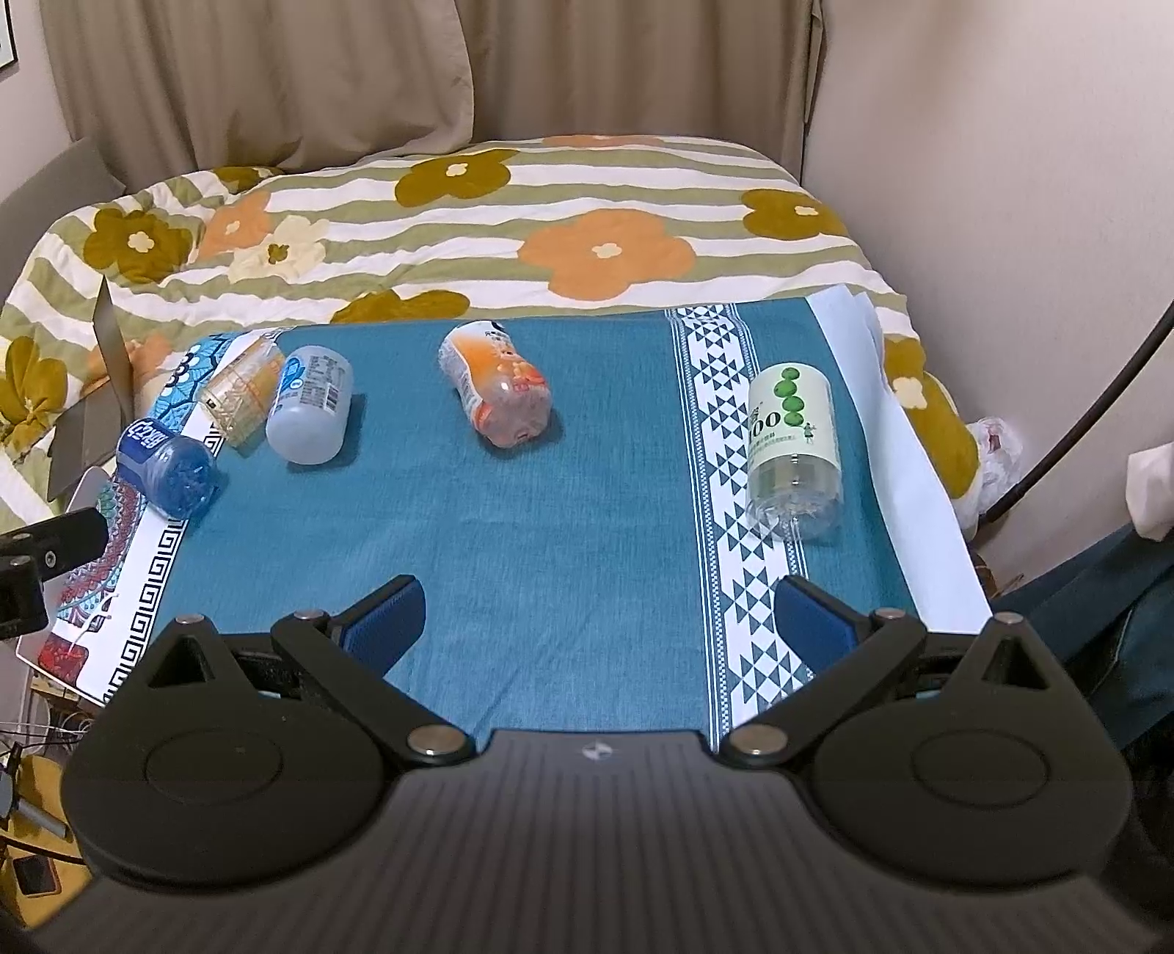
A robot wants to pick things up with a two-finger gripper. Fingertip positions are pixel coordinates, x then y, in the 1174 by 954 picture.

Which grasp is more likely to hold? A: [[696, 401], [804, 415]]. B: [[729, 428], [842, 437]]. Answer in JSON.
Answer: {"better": "B", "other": "finger_hits_object"}

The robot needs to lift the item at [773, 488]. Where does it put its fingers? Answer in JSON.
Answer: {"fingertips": [[731, 445], [841, 453]]}

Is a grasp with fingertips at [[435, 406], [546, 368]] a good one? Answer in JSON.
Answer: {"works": true}

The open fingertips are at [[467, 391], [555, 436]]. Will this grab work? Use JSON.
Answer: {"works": false, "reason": "finger_hits_object"}

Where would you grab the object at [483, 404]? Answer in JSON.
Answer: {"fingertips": [[437, 406], [544, 368]]}

